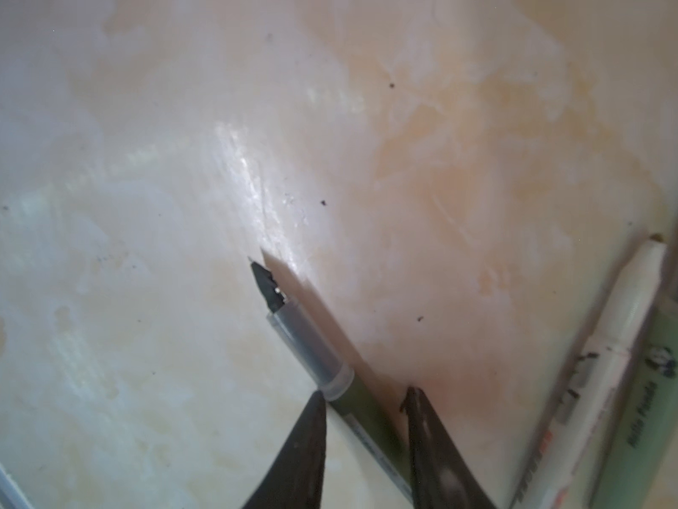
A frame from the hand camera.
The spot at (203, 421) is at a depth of 5 inches.
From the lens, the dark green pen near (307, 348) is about 3 inches away.
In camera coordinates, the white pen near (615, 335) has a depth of 3 inches.
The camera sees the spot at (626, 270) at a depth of 3 inches.
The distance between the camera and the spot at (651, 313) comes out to 3 inches.
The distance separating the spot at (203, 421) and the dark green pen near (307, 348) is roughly 2 inches.
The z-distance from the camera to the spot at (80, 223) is 4 inches.
